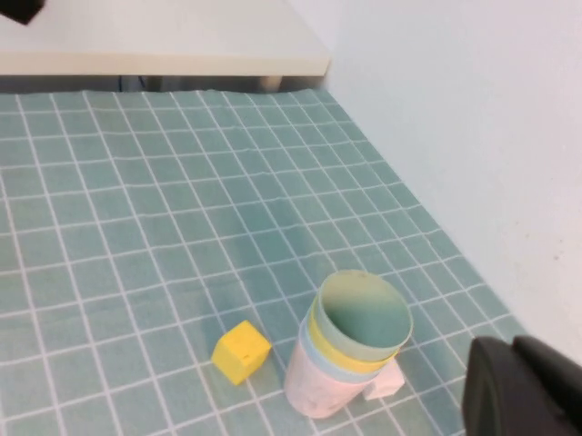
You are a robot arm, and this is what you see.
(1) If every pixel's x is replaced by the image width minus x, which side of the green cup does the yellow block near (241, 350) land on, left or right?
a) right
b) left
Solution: a)
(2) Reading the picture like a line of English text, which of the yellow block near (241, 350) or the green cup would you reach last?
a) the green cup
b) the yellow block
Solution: a)
